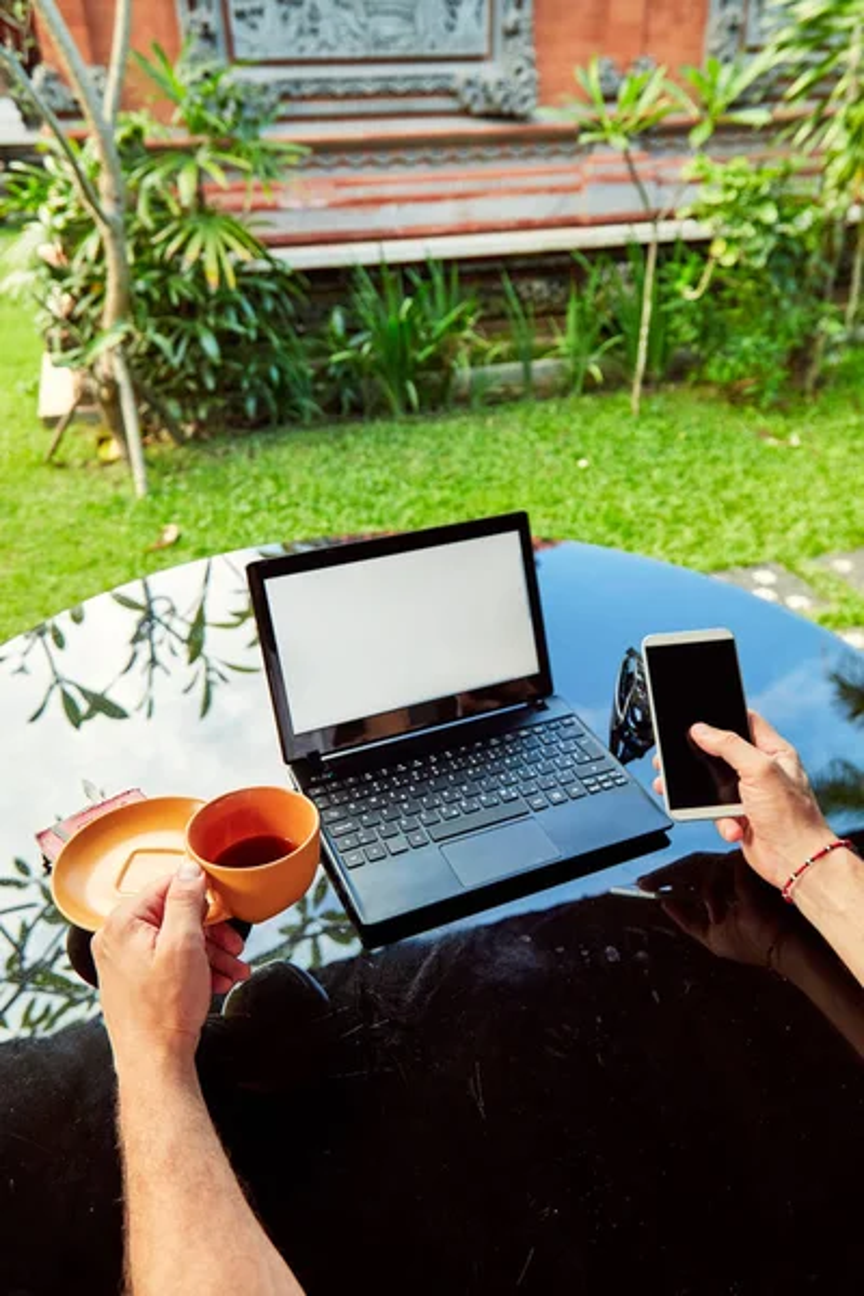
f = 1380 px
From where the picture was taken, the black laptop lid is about 1201 mm away.
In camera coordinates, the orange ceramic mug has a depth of 1017 mm.
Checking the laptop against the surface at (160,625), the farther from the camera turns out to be the surface at (160,625).
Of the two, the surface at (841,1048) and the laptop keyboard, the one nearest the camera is the surface at (841,1048).
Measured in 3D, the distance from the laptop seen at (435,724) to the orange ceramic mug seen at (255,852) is 257 mm.
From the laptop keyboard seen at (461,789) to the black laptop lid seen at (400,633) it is 150 mm.
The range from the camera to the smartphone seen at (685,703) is 1131 mm.
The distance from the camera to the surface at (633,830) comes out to 1101 mm.
